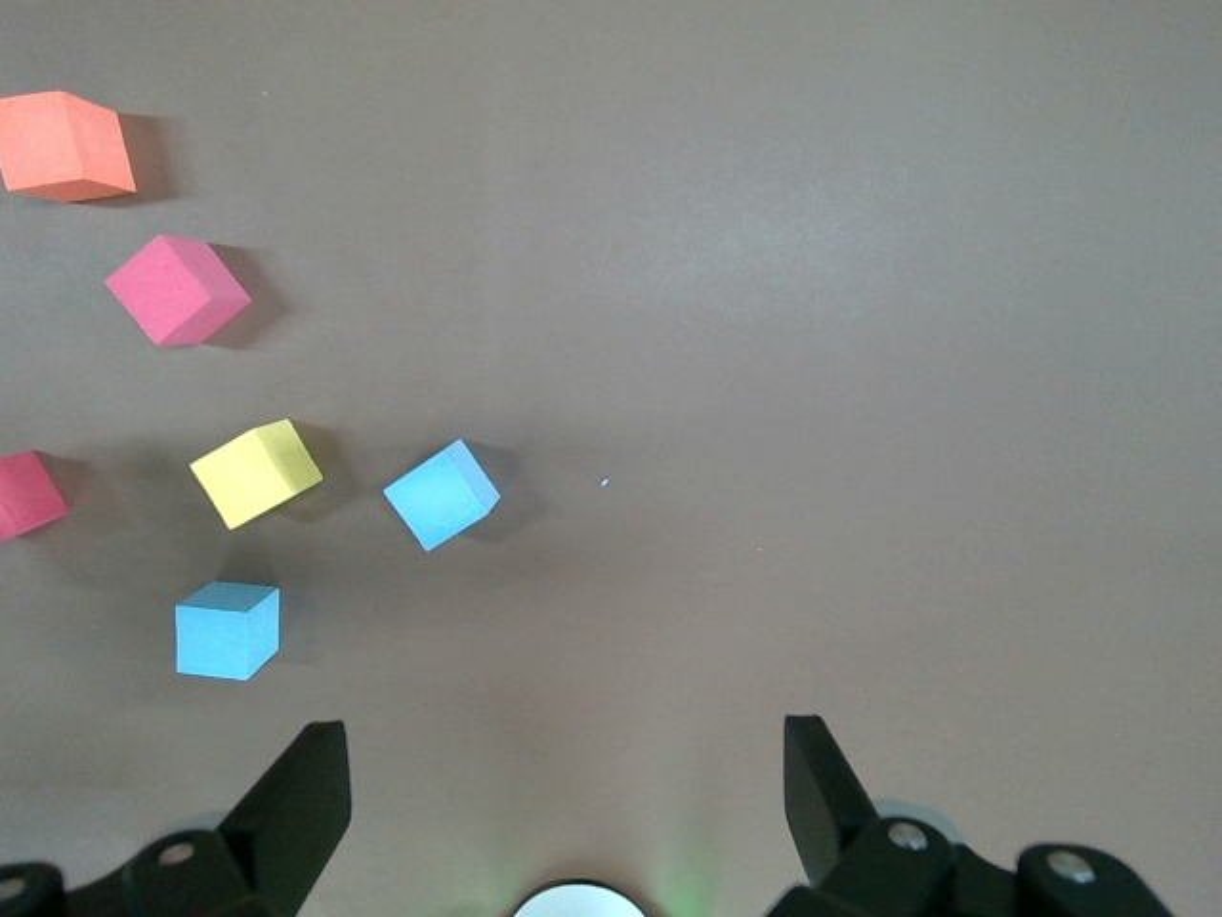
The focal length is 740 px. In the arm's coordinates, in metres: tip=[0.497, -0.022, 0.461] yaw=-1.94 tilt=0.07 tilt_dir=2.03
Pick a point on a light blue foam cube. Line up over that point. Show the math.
Light blue foam cube: at (443, 495)
Spot straight below the gripper: (625, 438)
Gap right in the image ≈ -0.139 m
Gap up in the image ≈ -0.036 m
Image right, in the arm's axes = (cos(yaw), sin(yaw)) = (cos(-1.94), sin(-1.94)) = (-0.361, -0.933)
Image up, in the arm's axes = (-sin(yaw), cos(yaw)) = (0.933, -0.361)
Move = gap right × image right + gap up × image up = -0.139 × (-0.361, -0.933) + (-0.036) × (0.933, -0.361) = (0.017, 0.143) m
Target = tip + move = (0.497, -0.022) + (0.017, 0.143) = (0.514, 0.121) m
Distance to move = √(0.017² + 0.143²) = 0.144 m
Already lined up (within 0.02 m)? 0.144 ≥ 0.02, so no
